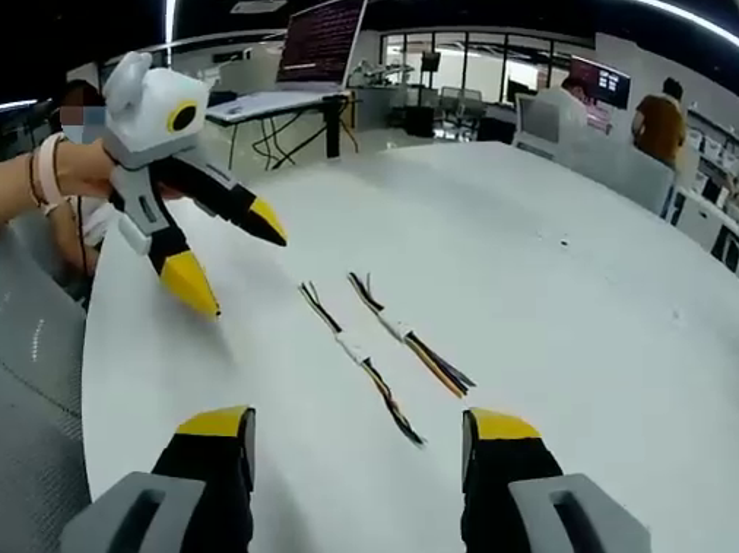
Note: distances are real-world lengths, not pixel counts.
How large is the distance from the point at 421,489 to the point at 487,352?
126 mm

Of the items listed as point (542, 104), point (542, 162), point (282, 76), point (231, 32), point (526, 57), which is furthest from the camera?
point (526, 57)

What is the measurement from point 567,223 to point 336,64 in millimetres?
539

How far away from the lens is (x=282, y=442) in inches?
6.63

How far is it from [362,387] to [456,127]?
18.106 feet

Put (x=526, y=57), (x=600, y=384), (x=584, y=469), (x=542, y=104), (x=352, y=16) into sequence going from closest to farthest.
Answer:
1. (x=584, y=469)
2. (x=600, y=384)
3. (x=352, y=16)
4. (x=542, y=104)
5. (x=526, y=57)

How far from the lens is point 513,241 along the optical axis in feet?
1.269

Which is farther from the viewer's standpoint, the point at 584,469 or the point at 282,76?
the point at 282,76

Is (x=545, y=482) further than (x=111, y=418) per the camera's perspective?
No

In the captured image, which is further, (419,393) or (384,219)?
(384,219)

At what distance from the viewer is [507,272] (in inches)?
12.92

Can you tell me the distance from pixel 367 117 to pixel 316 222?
506.5 centimetres

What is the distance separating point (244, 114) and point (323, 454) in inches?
20.28

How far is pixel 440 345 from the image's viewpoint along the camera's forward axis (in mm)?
241

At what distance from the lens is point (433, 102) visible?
490.7 cm

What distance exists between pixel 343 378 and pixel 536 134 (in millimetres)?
2342

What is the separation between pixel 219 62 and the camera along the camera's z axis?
13.201ft

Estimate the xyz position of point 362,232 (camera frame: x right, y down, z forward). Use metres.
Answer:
(-0.008, -0.055, 0.384)

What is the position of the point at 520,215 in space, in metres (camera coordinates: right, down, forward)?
(0.250, -0.101, 0.459)

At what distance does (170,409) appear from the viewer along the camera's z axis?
17.3 centimetres

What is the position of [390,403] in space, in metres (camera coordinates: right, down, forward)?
(0.015, 0.087, 0.198)

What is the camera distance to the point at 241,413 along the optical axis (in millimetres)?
97

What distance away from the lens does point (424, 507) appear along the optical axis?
0.454 feet
